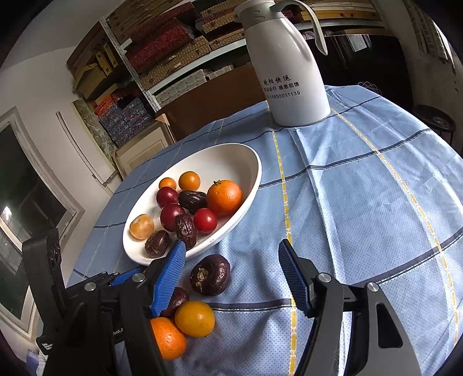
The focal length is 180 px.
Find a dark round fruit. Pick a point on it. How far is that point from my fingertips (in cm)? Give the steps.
Where the fingertips would meet: pixel (234, 246), depth ≈ 12.9 cm
Dark round fruit: pixel (171, 210), depth ≈ 23.0 cm
Ahead = object depth - fingertip depth = 23.0 - 12.9 = 10.1 cm
Right of the fingertips ≈ -8.4 cm
Down from the fingertips ≈ -1.8 cm
Total distance = √(ahead² + right² + down²) = √(10.1² + (-8.4)² + (-1.8)²) = 13.3 cm
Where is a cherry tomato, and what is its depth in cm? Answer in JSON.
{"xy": [205, 219], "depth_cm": 20.6}
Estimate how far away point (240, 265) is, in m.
0.179
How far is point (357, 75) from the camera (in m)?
1.366
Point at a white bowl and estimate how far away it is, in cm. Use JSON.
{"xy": [237, 162], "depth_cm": 30.3}
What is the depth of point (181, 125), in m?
1.165
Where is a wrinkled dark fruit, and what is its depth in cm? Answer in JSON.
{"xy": [209, 278], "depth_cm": 15.9}
